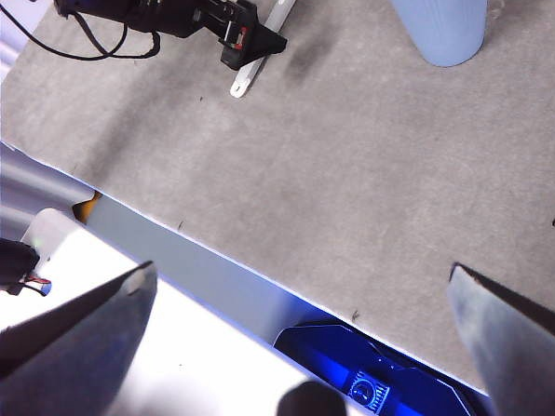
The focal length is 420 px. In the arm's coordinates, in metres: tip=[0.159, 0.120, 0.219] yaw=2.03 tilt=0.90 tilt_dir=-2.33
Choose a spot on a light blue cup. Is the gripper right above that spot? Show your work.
Light blue cup: at (439, 4)
Spot straight below the gripper: (418, 343)
Gap right in the picture: about 0.055 m
Gap up in the picture: about 0.213 m
Picture right, in the arm's axes = (cos(yaw), sin(yaw)) = (cos(2.03), sin(2.03)) = (-0.443, 0.896)
Picture up, in the arm's axes = (-sin(yaw), cos(yaw)) = (-0.896, -0.443)
Move = gap right * picture right + gap up * picture up = 0.055 * (-0.443, 0.896) + 0.213 * (-0.896, -0.443) = (-0.215, -0.045) m
Goal = tip + move = (0.159, 0.120) + (-0.215, -0.045) = (-0.056, 0.075) m
Length of the move = sqrt((-0.215)^2 + (-0.045)^2) = 0.220 m
Lined up (within 0.02 m)? 0.220 >= 0.02, so no
